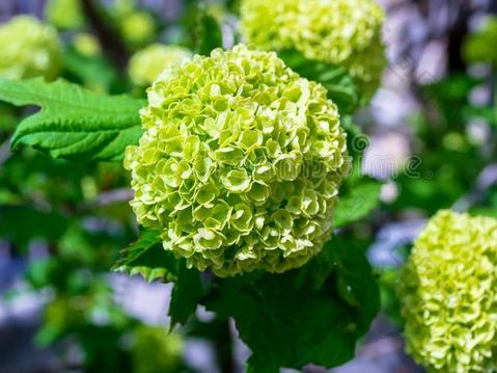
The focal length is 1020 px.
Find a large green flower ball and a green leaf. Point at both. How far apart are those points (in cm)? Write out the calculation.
Large green flower ball: pixel (239, 163), depth ≈ 31.5 cm
Green leaf: pixel (326, 78), depth ≈ 38.3 cm
Offset across the image ≈ 4.2 cm
Depth offset = 38.3 - 31.5 = 6.8 cm
Total distance = sqrt(offset across the image^2 + depth offset^2) = sqrt(4.2^2 + 6.8^2) = 8.0 cm
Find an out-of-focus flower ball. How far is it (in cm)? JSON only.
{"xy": [318, 22], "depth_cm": 40.8}
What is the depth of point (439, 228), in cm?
38.8
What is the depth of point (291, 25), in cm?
40.9
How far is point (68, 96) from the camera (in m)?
0.350
